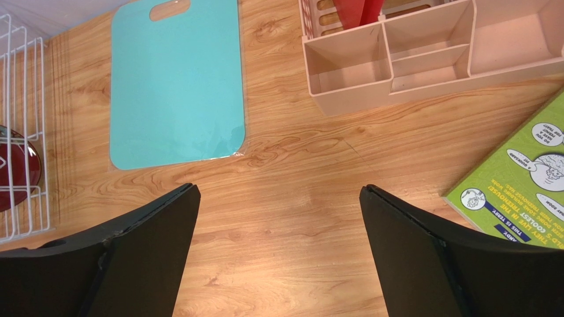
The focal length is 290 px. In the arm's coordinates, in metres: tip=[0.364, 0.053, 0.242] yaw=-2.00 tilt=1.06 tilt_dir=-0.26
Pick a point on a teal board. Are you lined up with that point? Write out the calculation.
Teal board: pixel (175, 86)
Going straight down, the gripper lands at: (331, 196)
Offset right in the picture ≈ -0.243 m
Offset up in the picture ≈ 0.180 m
Picture right, in the arm's axes = (cos(yaw), sin(yaw)) = (cos(-2.00), sin(-2.00)) = (-0.416, -0.909)
Picture up, in the arm's axes = (-sin(yaw), cos(yaw)) = (0.909, -0.416)
Move = offset right × picture right + offset up × picture up = -0.243 × (-0.416, -0.909) + 0.180 × (0.909, -0.416) = (0.265, 0.146) m
Goal = tip + move = (0.364, 0.053) + (0.265, 0.146) = (0.629, 0.199) m
Length of the move = √(0.265² + 0.146²) = 0.303 m
Lined up (within 0.02 m)? 0.303 ≥ 0.02, so no
